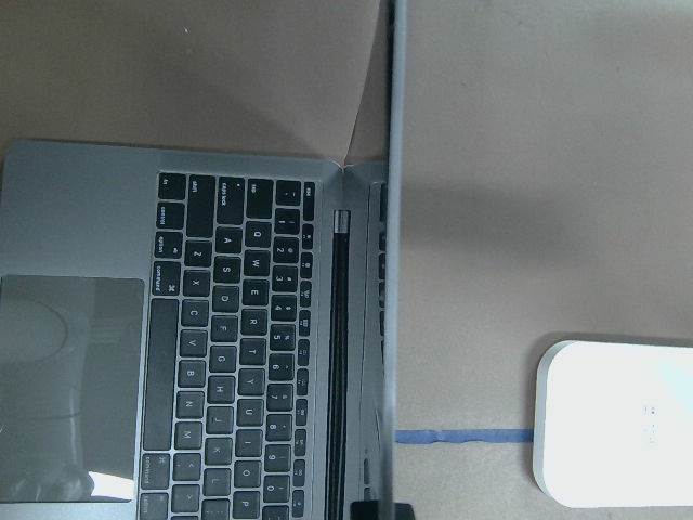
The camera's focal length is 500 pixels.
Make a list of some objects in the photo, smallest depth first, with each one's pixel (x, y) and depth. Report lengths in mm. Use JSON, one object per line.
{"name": "gray laptop", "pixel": [184, 335], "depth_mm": 323}
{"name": "blue tape strip", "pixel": [491, 436], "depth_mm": 363}

